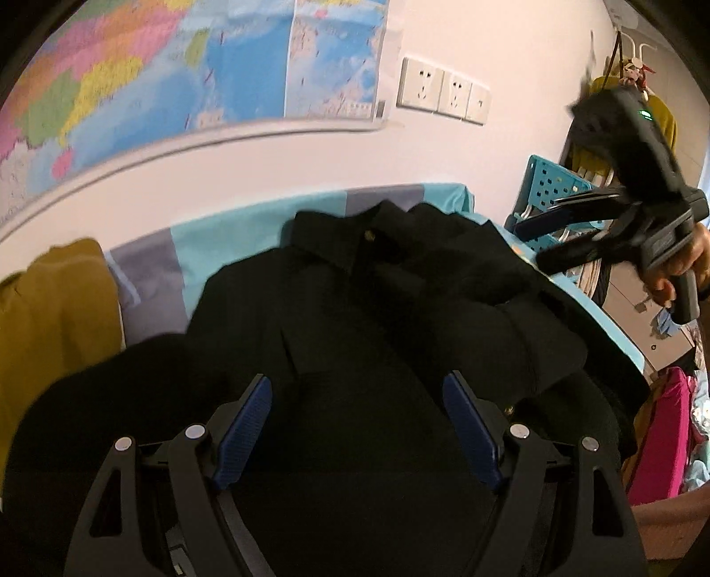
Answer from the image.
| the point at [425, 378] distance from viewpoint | 21.0 cm |
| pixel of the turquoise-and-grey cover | [231, 239] |
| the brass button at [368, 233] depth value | 32.8 cm |
